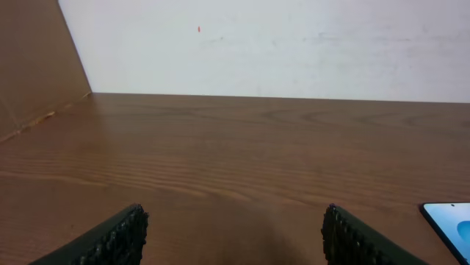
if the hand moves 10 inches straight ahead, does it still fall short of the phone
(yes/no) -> No
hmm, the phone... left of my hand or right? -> Right
